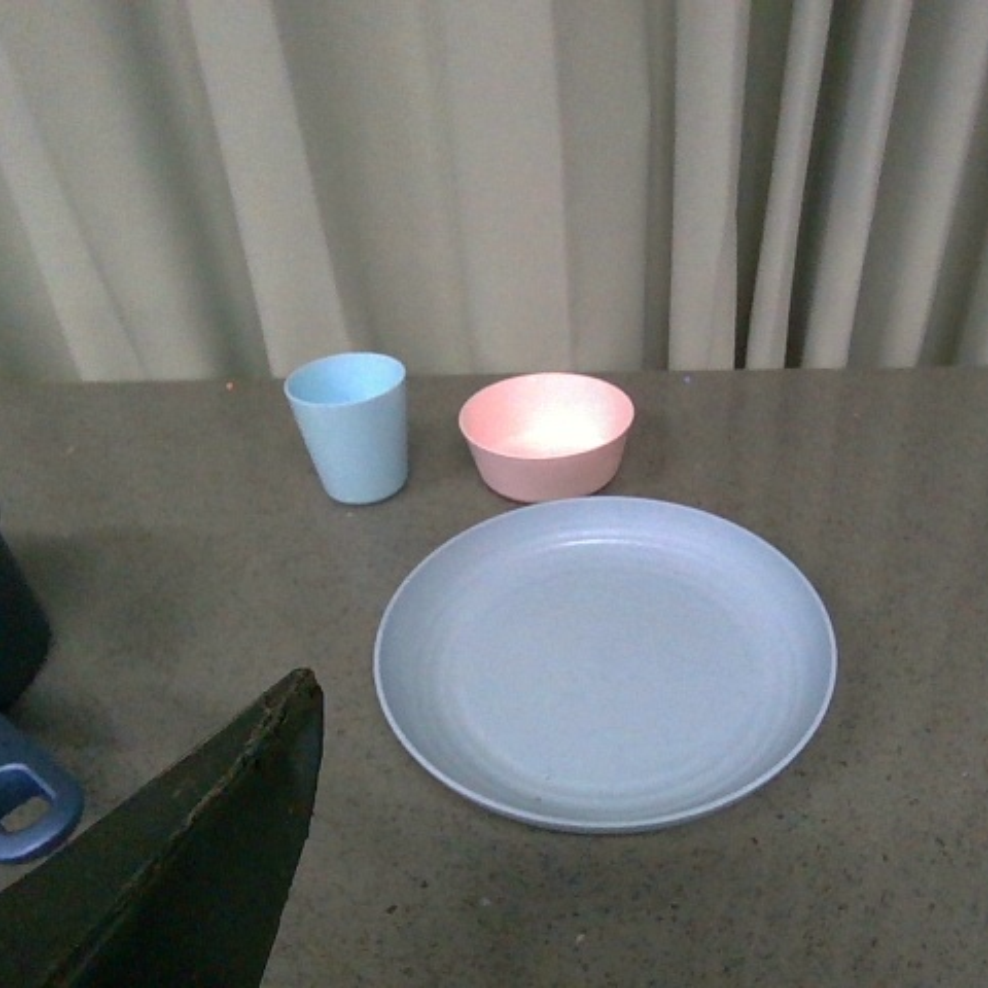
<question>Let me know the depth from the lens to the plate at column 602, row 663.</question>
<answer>41.6 cm</answer>
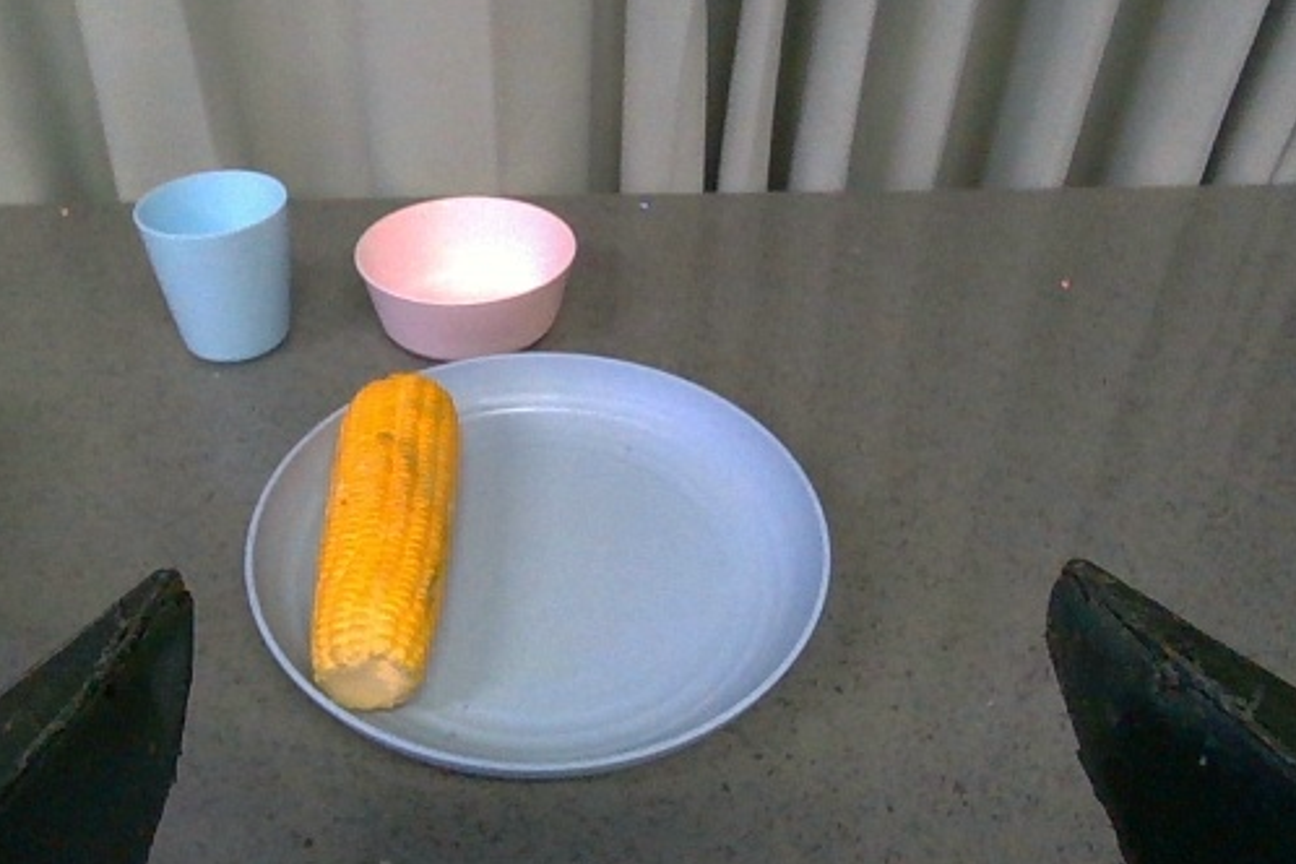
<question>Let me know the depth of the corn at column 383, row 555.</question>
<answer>36.5 cm</answer>
